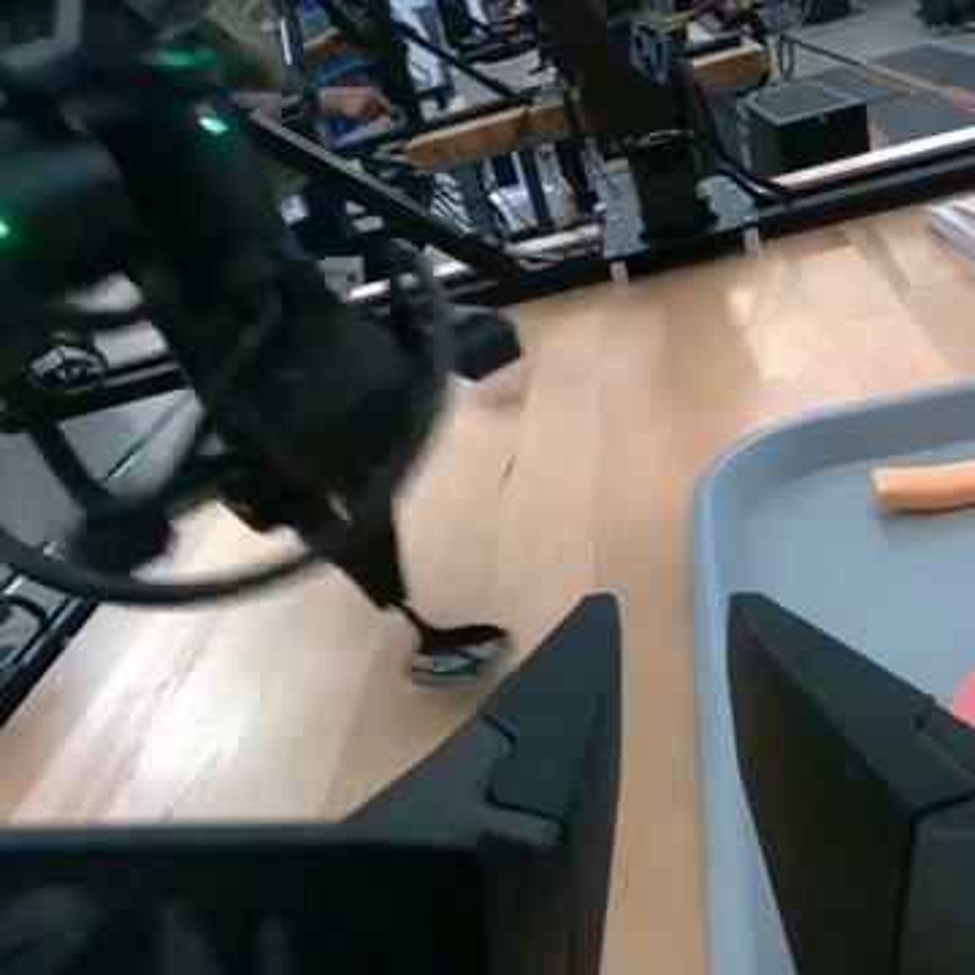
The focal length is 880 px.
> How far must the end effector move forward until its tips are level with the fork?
22.0 centimetres.
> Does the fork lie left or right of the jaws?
I'd say right.
